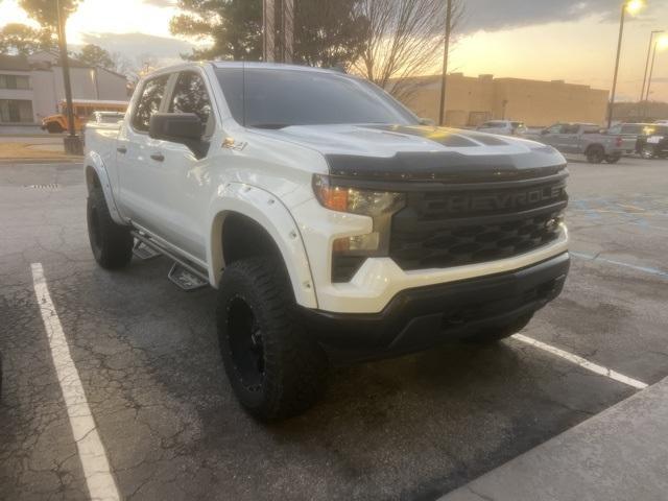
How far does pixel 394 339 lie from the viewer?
240cm

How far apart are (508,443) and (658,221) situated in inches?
312

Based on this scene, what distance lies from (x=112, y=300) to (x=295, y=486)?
2968mm

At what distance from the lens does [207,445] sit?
2.72 metres

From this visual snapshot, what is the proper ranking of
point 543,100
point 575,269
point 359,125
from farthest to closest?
point 543,100
point 575,269
point 359,125

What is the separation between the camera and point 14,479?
2432mm

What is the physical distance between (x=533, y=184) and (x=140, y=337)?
291 centimetres

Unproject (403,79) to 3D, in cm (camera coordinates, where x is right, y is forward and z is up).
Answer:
(187, 1449, 459)

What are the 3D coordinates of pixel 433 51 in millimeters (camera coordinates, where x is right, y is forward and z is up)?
(2619, 14164, 5224)

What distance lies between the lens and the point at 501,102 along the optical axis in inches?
2114

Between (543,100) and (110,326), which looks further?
(543,100)

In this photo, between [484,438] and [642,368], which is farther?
[642,368]

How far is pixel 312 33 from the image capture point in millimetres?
14312

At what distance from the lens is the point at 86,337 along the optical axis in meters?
3.95

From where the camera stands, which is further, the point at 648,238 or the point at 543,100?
the point at 543,100

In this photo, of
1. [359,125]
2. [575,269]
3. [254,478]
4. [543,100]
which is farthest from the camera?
[543,100]

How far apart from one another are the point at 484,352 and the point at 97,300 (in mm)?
3274

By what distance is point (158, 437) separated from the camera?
276 centimetres

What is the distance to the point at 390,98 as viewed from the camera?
4.32 m

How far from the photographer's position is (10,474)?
2.46 meters

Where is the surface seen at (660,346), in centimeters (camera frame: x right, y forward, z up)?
(242, 399, -71)

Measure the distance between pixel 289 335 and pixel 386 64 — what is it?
41.4ft

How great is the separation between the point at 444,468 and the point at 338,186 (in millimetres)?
1434
